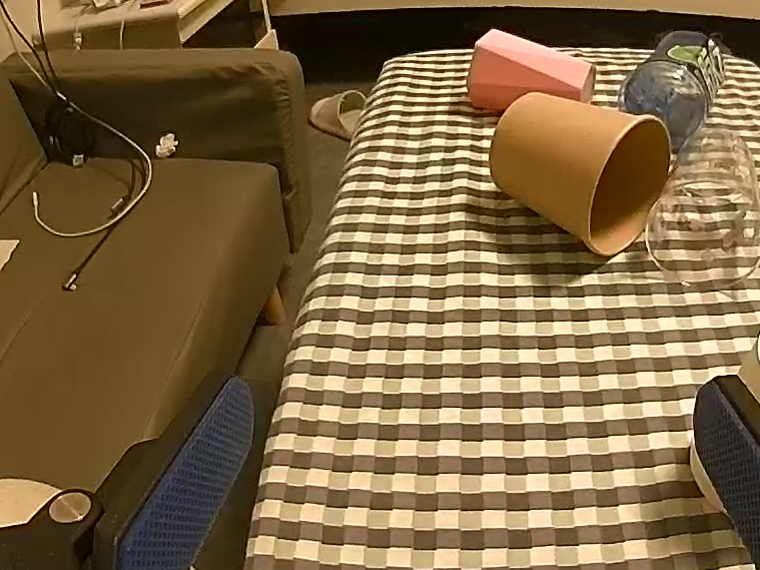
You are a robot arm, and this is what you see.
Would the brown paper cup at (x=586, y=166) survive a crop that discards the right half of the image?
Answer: no
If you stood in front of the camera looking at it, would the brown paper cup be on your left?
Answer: yes
